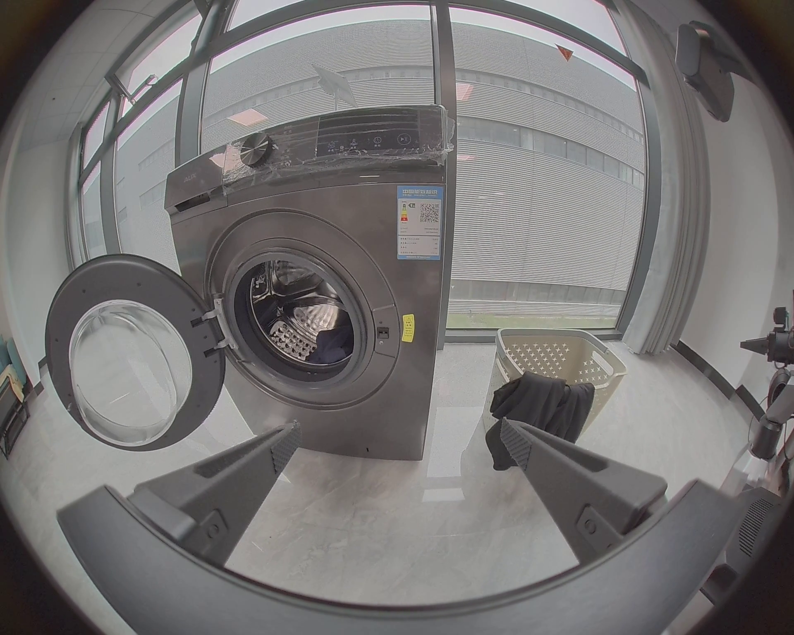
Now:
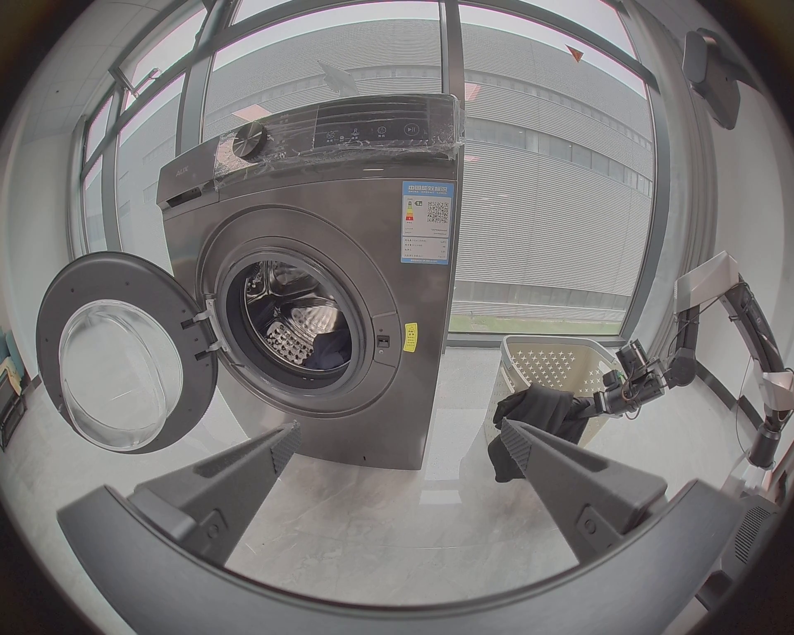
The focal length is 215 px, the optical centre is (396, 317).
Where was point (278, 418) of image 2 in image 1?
[282, 414]
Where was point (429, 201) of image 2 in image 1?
[421, 203]
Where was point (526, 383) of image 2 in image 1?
[519, 372]
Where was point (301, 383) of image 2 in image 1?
[306, 377]
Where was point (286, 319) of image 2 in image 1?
[288, 319]
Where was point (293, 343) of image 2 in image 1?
[296, 341]
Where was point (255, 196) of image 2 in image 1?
[262, 200]
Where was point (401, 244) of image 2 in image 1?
[397, 242]
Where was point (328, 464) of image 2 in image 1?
[332, 457]
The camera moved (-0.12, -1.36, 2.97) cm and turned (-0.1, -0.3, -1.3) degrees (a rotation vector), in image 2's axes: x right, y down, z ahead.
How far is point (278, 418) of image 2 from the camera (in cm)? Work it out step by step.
In image 1: (282, 414)
Lens distortion: too large to triangulate
Depth ≈ 49.5 cm
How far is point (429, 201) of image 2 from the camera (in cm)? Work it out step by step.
In image 1: (421, 203)
Lens distortion: too large to triangulate
Depth ≈ 25.7 cm
